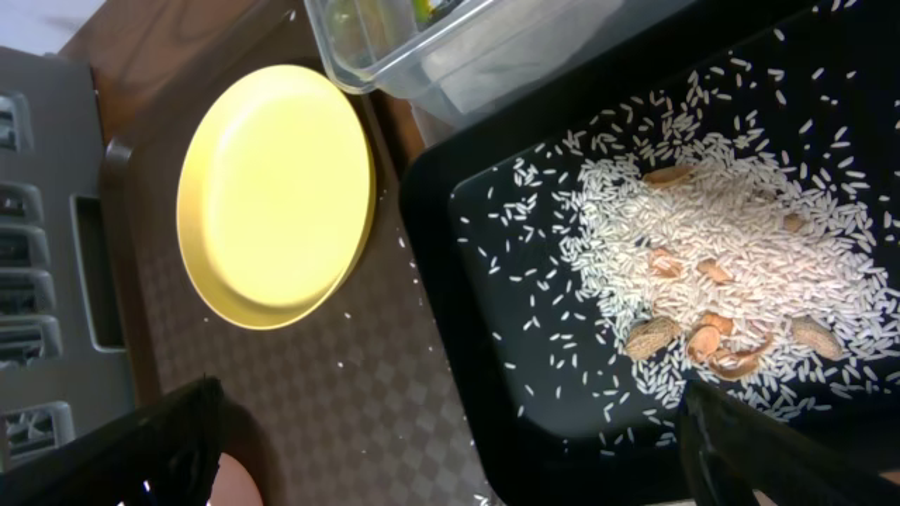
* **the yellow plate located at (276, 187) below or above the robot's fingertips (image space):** above
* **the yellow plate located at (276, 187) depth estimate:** 33.1 centimetres
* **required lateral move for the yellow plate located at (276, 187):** left
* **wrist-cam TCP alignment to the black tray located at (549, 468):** right 5.3 centimetres, then down 13.1 centimetres
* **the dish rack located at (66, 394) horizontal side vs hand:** left
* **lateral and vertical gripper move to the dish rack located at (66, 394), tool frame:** left 29.5 centimetres, then down 17.5 centimetres
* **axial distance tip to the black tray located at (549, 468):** 9.8 centimetres
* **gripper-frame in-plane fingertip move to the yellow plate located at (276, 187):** left 12.5 centimetres, then down 2.4 centimetres
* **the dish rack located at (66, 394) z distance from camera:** 34.9 centimetres
